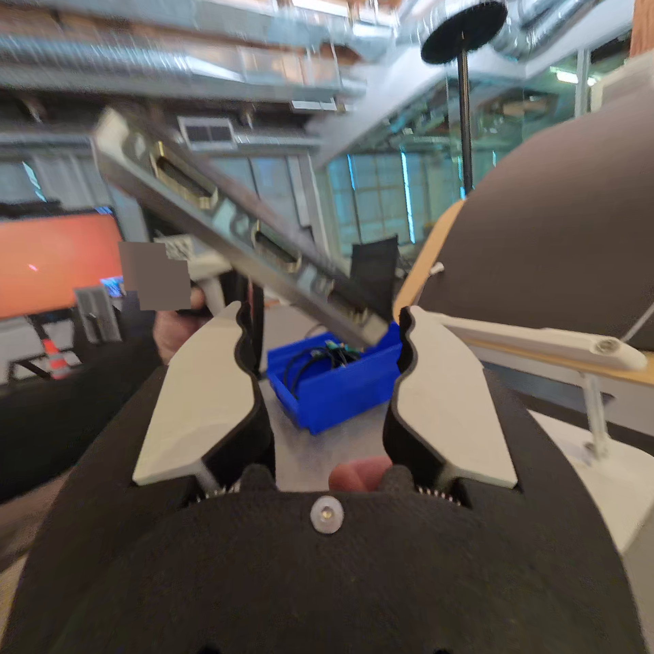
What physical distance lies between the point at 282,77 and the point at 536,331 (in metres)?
3.886

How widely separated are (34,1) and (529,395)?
3.431m

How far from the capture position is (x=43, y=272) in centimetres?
286.2

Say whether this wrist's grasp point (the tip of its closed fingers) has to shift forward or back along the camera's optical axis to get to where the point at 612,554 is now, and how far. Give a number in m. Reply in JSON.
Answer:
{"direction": "back", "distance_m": 0.095}

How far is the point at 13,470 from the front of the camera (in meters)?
0.273

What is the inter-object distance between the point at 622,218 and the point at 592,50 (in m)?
4.667

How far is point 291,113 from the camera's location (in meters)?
4.409

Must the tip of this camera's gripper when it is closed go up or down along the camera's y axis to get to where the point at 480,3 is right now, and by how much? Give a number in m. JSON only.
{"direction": "up", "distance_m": 1.475}

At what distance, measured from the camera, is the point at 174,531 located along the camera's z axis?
0.047 meters

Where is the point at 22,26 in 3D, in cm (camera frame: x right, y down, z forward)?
(-225.2, -222.1, 202.8)

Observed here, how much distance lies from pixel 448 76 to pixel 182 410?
3859mm

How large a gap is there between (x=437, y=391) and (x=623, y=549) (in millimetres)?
303

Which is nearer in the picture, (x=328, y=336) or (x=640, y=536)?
(x=640, y=536)

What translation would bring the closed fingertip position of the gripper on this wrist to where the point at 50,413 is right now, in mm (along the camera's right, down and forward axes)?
(-291, 101, 145)

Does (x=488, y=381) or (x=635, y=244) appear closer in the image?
(x=488, y=381)

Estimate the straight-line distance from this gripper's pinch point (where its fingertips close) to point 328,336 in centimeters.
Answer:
50.6

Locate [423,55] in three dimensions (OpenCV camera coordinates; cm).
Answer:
(54.1, -151.9, 153.6)

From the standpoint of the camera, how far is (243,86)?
2.902 metres

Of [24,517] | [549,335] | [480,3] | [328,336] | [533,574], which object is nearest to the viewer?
[533,574]

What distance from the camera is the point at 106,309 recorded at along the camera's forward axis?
4.847 ft

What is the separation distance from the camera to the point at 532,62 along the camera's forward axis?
303.1 centimetres

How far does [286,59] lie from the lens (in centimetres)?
294.8

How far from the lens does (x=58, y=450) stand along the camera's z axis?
0.291 m

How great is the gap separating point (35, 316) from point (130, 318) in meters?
1.988

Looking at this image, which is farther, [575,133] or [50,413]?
[575,133]

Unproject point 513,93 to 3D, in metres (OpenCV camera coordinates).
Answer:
(2.393, -3.006, 3.528)

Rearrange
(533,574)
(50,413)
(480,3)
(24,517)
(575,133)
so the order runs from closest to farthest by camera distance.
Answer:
(533,574) → (50,413) → (575,133) → (480,3) → (24,517)
